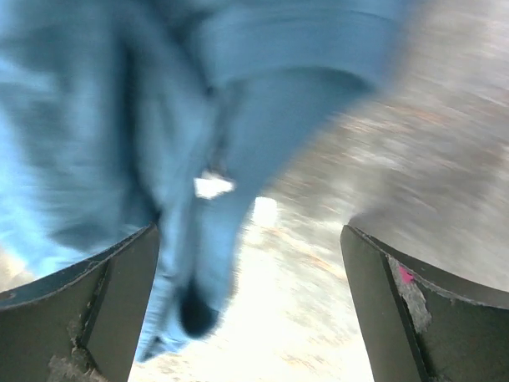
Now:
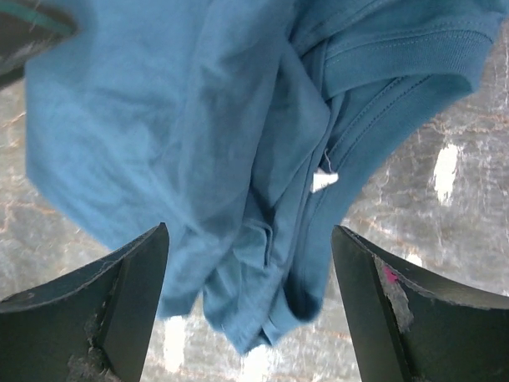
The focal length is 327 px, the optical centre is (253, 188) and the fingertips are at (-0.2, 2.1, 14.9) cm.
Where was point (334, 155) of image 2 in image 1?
[227, 157]
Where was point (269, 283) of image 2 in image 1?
[157, 295]
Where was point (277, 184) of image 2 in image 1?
[162, 186]
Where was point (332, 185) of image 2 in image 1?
[230, 191]
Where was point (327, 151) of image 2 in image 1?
[215, 152]
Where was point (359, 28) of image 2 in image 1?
out of view
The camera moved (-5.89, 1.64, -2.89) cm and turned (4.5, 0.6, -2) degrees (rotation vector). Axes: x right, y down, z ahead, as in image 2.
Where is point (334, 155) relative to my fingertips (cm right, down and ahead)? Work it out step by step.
Match in image 1: (227, 157)
Lens distortion: small
Corrected for the turn = (227, 157) rotated by (-4.5, -0.6, 2) degrees = (224, 182)
Shift in x = 224 - 334 = -110 px
Pixels from centre = 224 - 253 = -29 px
Depth = (focal length * move right - pixels from centre * move ahead) / shift = (327 * (-5.89) - (-29) * (-2.89)) / (-110) = (-1926.03 - 83.81) / (-110) = -2009.84 / (-110) = 18.3 cm
Right of the camera = (x - centre x) * depth / focal length = (334 - 253) * 18.3 / 327 = 4.5 cm
Down from the camera = (y - centre y) * depth / focal length = (155 - 188) * 18.3 / 327 = -1.8 cm
From the fingertips = (right, down, depth) - fingertips = (4.5, -1.8, 18.3) - (-0.2, 2.1, 14.9) = (4.7, -3.9, 3.4) cm
Would the fingertips close on that exact spot? no
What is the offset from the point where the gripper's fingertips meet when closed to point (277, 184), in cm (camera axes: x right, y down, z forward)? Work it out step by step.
Match in image 1: (162, 186)
Lens distortion: small
Corrected for the turn = (162, 186) rotated by (-4.5, -0.6, 2) degrees = (158, 208)
Shift in x = 158 - 277 = -119 px
Pixels from centre = 158 - 253 = -95 px
Depth = (focal length * move right - pixels from centre * move ahead) / shift = (327 * (-5.89) - (-95) * (-2.89)) / (-119) = (-1926.03 - 274.55) / (-119) = -2200.58 / (-119) = 18.5 cm
Right of the camera = (x - centre x) * depth / focal length = (277 - 253) * 18.5 / 327 = 1.4 cm
Down from the camera = (y - centre y) * depth / focal length = (184 - 188) * 18.5 / 327 = -0.2 cm
From the fingertips = (right, down, depth) - fingertips = (1.4, -0.2, 18.5) - (-0.2, 2.1, 14.9) = (1.6, -2.3, 3.6) cm
Would the fingertips close on that exact spot? no
